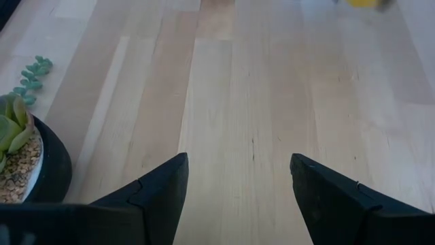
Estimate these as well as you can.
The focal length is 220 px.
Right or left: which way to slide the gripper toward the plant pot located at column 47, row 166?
Left

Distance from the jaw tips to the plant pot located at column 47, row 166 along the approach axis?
About 3.7 cm

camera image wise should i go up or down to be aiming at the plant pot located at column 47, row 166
Down

